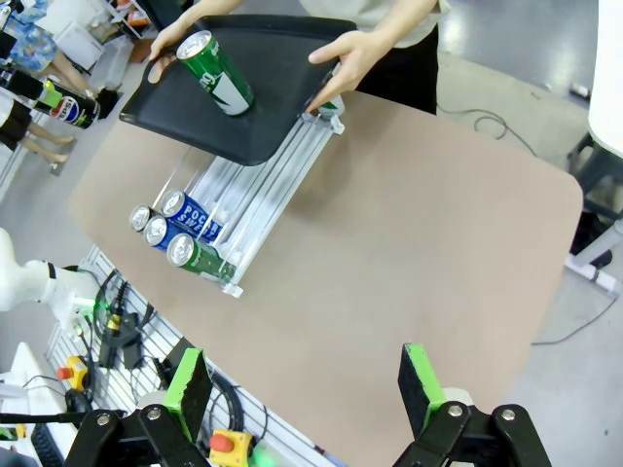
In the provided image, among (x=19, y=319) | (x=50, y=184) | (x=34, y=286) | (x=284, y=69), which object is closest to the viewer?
(x=284, y=69)

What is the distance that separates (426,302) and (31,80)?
0.64 metres

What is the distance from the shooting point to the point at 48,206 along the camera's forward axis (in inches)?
98.94

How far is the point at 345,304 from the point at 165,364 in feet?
1.66

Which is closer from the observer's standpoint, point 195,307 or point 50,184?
point 195,307

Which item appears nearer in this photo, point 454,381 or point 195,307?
point 454,381

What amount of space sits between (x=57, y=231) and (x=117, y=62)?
5.307 feet

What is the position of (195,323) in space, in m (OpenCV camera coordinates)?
(-0.222, 0.153, 0.634)

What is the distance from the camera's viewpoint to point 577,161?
4.143 ft

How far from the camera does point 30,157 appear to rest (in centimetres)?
304.5

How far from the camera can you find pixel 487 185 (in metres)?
0.54

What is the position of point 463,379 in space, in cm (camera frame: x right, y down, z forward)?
(22.3, 20.3, 46.4)

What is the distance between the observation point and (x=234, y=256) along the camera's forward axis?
2.088ft

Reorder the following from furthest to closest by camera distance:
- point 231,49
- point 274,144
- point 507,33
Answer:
point 507,33 > point 231,49 > point 274,144

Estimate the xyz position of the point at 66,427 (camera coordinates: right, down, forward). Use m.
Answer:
(-0.707, 0.532, 0.742)

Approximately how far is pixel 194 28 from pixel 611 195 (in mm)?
1741

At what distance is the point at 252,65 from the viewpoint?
1.724 feet

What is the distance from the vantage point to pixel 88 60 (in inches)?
117.91

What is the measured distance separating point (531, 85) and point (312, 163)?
5.182 feet

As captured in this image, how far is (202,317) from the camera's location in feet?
2.07

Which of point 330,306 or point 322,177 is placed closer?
point 330,306

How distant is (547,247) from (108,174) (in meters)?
1.05

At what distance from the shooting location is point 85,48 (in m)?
2.88
